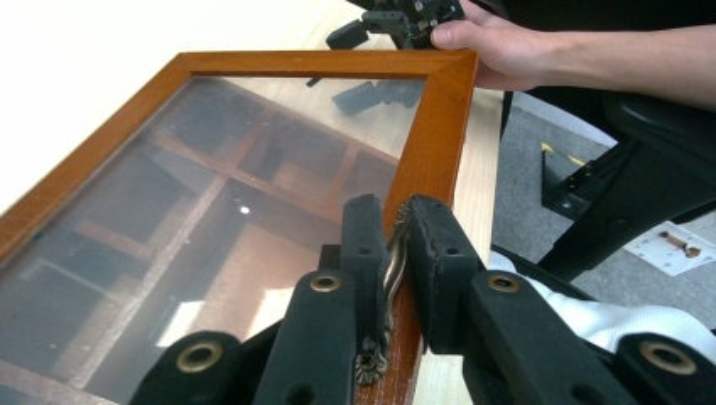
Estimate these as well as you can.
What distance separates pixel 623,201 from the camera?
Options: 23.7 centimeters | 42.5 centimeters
42.5 centimeters
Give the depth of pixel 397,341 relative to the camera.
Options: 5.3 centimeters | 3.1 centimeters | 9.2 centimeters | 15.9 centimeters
9.2 centimeters
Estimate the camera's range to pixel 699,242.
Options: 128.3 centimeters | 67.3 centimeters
128.3 centimeters
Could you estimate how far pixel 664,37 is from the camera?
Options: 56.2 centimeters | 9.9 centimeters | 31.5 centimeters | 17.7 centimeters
31.5 centimeters
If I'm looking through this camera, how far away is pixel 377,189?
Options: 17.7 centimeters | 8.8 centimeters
17.7 centimeters
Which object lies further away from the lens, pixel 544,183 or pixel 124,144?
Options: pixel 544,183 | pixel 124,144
pixel 544,183
